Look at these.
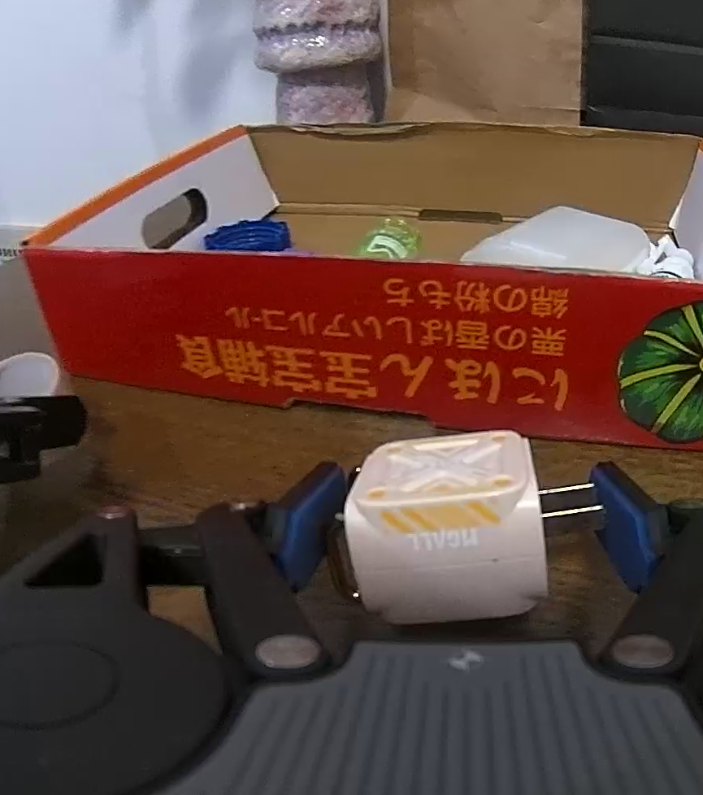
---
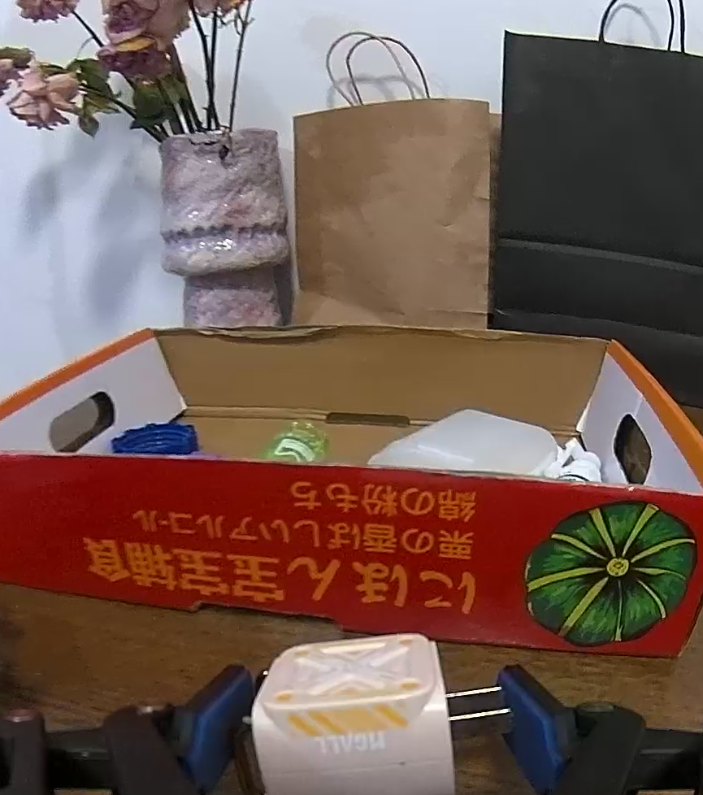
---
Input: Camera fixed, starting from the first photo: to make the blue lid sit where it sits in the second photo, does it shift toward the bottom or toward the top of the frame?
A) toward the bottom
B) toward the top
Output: A
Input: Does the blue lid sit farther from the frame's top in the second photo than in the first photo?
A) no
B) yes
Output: B
